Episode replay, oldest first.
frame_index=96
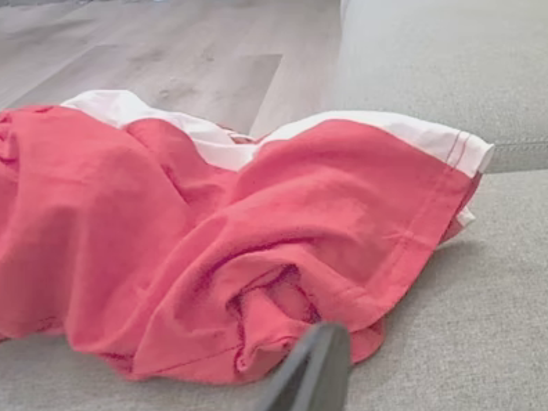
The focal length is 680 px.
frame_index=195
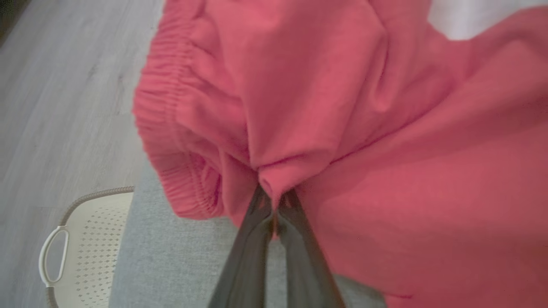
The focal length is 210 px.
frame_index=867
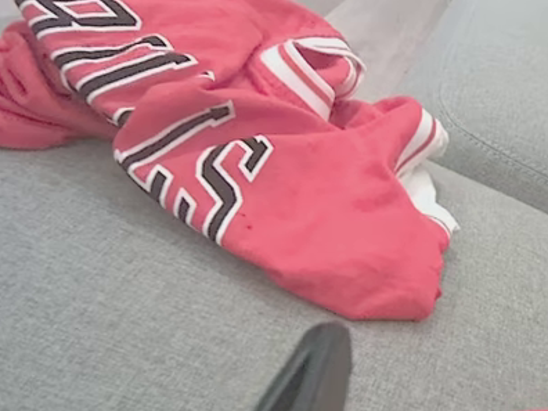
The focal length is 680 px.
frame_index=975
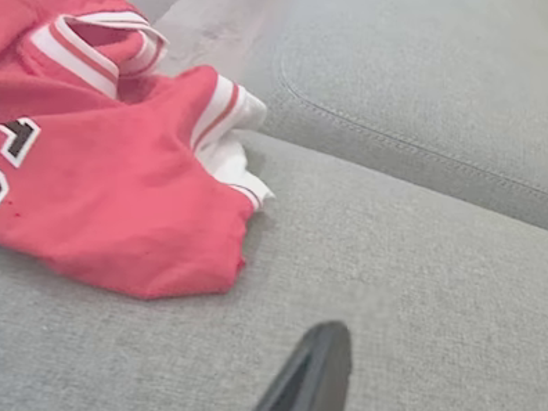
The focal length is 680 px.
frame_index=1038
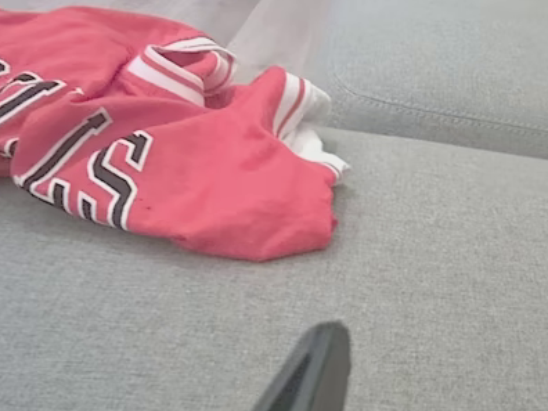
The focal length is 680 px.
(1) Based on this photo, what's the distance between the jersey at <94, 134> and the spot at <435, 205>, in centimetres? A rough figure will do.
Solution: 17 centimeters
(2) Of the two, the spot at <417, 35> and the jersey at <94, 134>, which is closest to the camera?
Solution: The jersey at <94, 134>
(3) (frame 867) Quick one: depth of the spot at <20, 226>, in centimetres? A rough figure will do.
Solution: 27 centimeters
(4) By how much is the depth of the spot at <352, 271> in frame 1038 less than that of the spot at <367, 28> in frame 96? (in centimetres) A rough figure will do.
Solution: 78 centimeters
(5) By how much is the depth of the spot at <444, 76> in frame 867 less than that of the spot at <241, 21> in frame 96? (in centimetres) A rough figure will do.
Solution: 250 centimeters
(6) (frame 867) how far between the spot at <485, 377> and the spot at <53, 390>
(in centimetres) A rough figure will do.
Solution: 15 centimeters
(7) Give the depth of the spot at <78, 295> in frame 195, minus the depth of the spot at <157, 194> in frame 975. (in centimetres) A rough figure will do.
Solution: 10 centimeters
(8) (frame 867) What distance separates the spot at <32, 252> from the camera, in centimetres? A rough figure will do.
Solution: 26 centimeters
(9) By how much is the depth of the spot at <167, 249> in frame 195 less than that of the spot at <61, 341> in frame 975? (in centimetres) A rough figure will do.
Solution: 11 centimeters
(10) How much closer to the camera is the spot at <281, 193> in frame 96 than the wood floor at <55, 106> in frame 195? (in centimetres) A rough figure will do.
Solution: 52 centimeters
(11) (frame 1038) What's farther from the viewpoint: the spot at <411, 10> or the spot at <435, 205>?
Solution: The spot at <411, 10>
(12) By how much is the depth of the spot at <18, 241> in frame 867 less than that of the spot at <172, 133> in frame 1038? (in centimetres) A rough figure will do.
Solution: 9 centimeters
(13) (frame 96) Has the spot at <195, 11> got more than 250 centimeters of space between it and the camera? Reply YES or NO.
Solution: YES
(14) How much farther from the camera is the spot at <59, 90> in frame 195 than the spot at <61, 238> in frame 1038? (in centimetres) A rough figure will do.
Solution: 53 centimeters
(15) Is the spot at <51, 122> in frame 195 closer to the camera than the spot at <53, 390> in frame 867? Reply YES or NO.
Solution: NO
